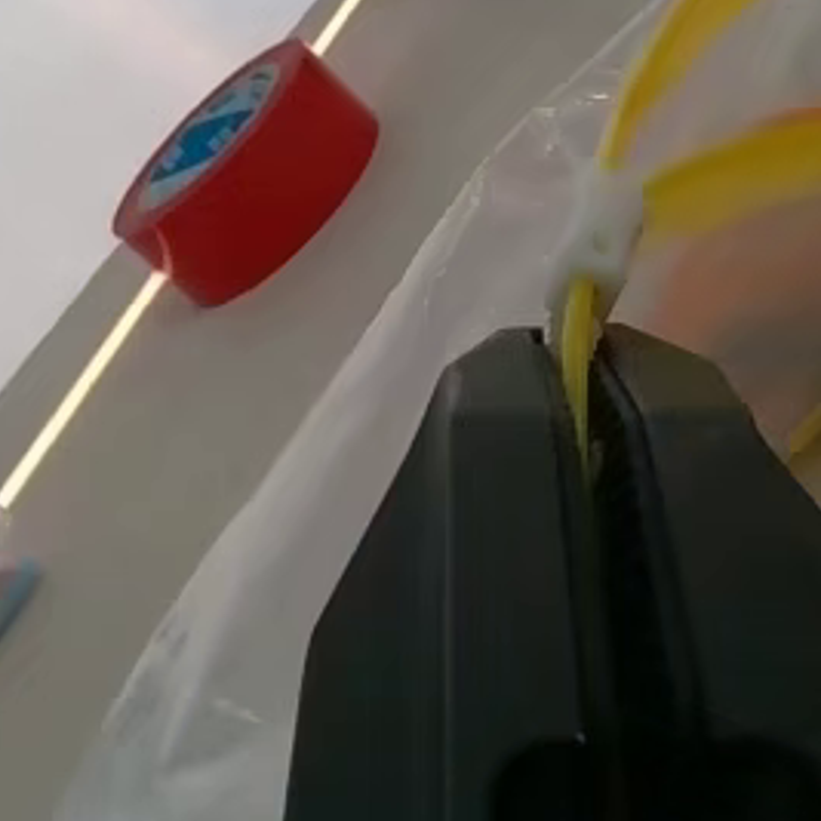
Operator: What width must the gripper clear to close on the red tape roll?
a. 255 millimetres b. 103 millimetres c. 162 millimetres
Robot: b
